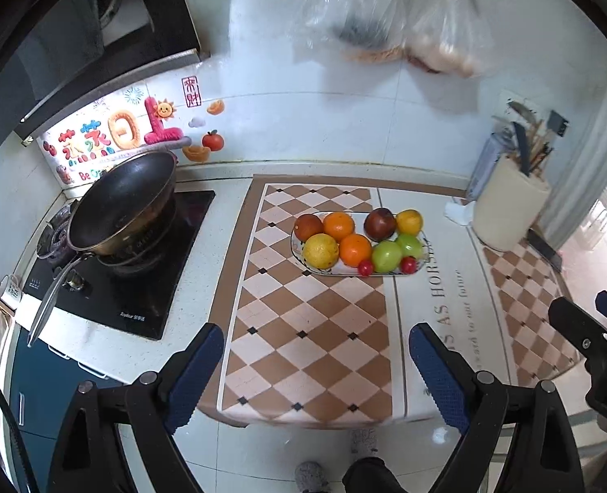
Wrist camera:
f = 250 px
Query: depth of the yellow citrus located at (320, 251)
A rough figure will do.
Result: 42 centimetres.
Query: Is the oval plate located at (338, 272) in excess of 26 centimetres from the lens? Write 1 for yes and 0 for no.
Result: 1
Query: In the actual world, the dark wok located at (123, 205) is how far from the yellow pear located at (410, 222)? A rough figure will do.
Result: 67 centimetres.
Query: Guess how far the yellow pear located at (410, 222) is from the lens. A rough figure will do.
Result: 45 centimetres.
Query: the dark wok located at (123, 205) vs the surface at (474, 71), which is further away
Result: The dark wok located at (123, 205).
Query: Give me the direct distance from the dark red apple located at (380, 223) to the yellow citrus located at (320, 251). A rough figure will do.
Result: 13 centimetres.
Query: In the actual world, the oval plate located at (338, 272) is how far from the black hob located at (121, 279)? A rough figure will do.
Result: 48 centimetres.
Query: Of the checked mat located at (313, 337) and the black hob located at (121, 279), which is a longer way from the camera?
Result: The black hob.
